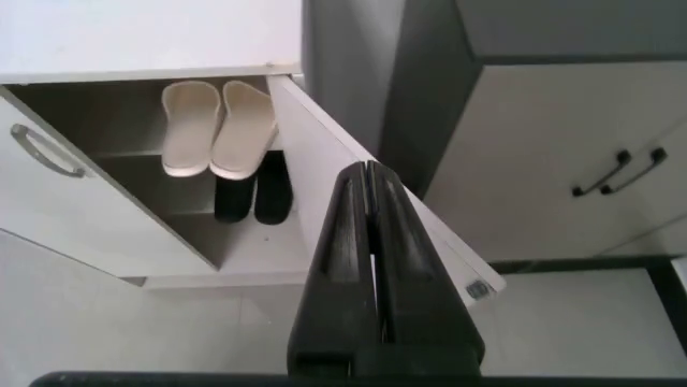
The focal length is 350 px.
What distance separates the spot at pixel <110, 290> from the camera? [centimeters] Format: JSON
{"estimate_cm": 110.9}
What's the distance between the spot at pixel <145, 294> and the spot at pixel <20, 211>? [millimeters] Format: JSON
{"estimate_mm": 617}
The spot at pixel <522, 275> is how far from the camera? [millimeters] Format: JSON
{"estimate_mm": 1155}
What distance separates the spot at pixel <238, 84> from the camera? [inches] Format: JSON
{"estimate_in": 21.1}
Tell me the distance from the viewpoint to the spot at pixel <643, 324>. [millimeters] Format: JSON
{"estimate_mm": 1110}
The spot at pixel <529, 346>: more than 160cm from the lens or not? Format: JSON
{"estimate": false}
